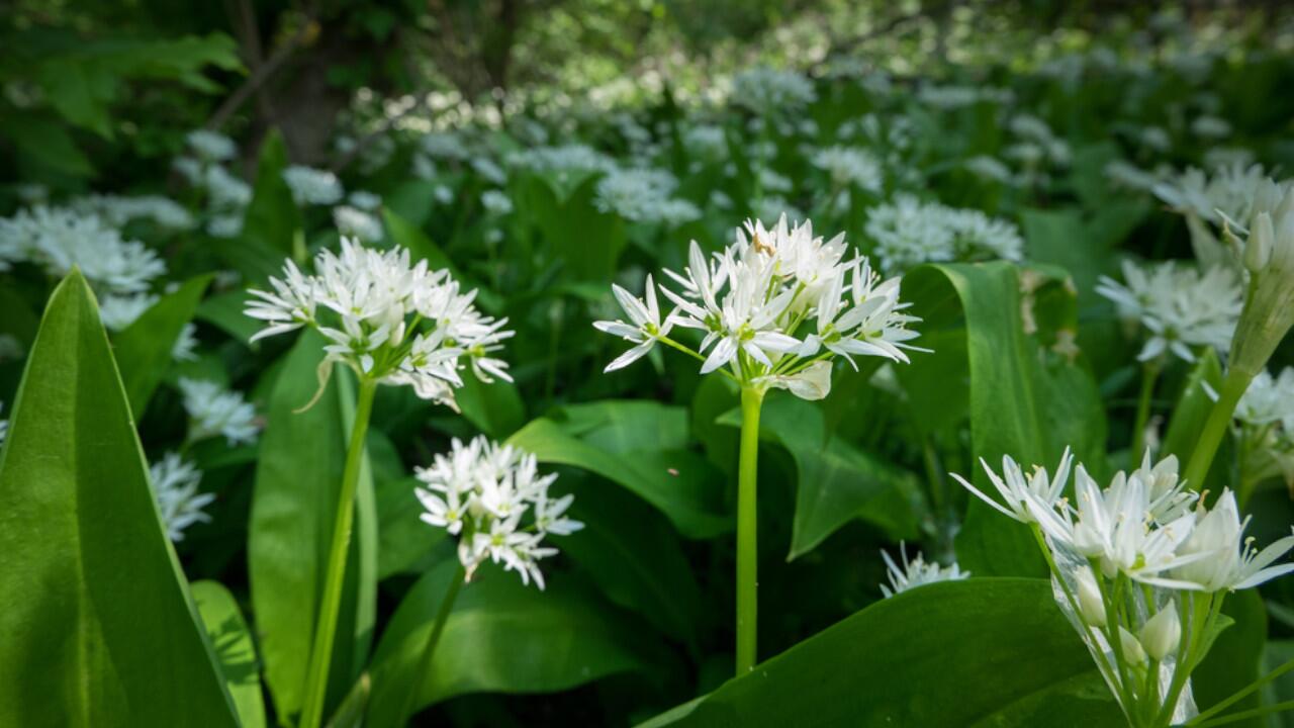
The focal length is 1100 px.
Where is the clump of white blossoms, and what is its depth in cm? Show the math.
Position in the image: (772, 309)
Endpoints: (594, 326), (915, 317)
Apparent size = sqrt((915 - 594)^2 + (326 - 317)^2) = 321 px
Real size ≈ 4.5 cm
Distance from the camera = focal length * real size / apparent size = 1100 * 4.5 / 321 = 15.4 cm
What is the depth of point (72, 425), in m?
0.15
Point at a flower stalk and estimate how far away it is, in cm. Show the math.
Position in the image: (747, 533)
Endpoints: (744, 672), (749, 387)
Apparent size = sqrt((749 - 744)^2 + (672 - 387)^2) = 285 px
Real size ≈ 4.2 cm
Distance from the camera = focal length * real size / apparent size = 1100 * 4.2 / 285 = 16.2 cm
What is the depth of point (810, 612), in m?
0.25
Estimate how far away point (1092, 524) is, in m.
0.13
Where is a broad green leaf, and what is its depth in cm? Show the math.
Position in the image: (307, 530)
Endpoints: (299, 709), (307, 331)
Apparent size = sqrt((307 - 299)^2 + (709 - 331)^2) = 378 px
Real size ≈ 7.6 cm
Distance from the camera = focal length * real size / apparent size = 1100 * 7.6 / 378 = 22.1 cm
